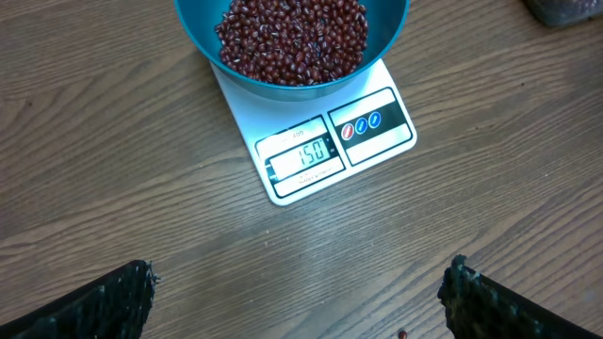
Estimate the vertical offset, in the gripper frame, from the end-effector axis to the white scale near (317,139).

Shift 1.0 in down.

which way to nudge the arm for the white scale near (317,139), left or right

Right for the white scale.

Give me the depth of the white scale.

About 11.1 in from the camera.

